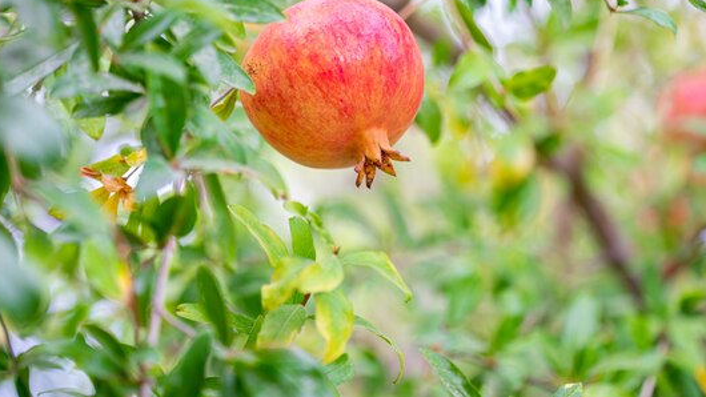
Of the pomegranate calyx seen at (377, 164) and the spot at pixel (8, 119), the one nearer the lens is the spot at pixel (8, 119).
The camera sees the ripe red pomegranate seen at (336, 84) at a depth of 61.2 centimetres.
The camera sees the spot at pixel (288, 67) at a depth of 61.5 centimetres.
